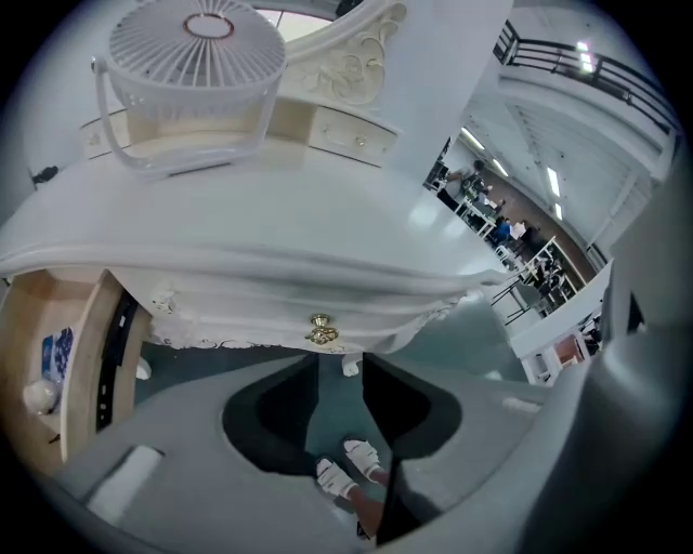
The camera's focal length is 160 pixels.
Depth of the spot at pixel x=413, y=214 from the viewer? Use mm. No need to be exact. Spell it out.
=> One hundred eighty-eight millimetres
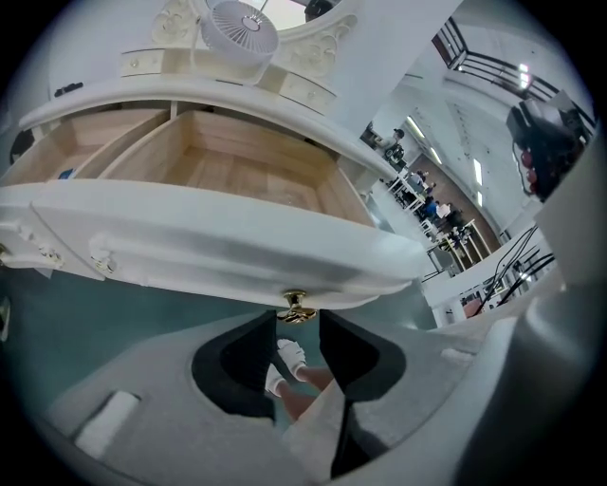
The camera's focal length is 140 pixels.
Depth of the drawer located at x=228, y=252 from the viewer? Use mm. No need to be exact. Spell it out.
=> Seventy-four millimetres
